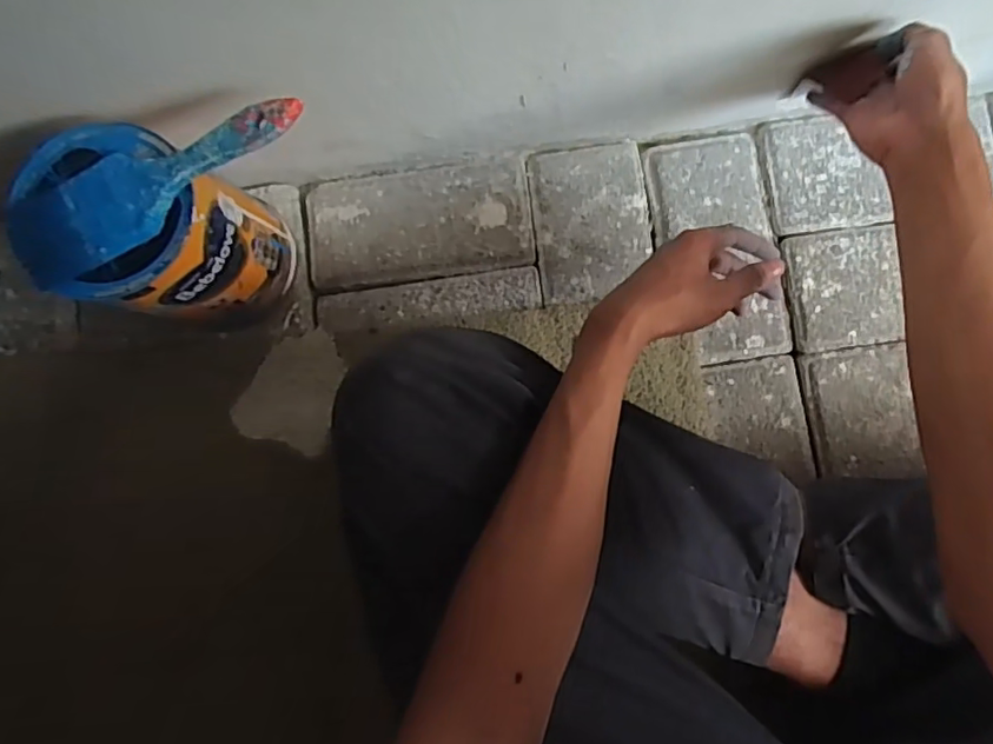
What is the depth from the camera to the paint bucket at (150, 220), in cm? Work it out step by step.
Opposite edges: (6, 234), (291, 236)
Real size across the view: about 22.8 cm
Size in pixels = sqrt((291 - 6)^2 + (236 - 234)^2) = 285 px
Focal length: about 660 px
Distance from the camera = focal length * real size / size in pixels = 660 * 22.8 / 285 = 52.8 cm
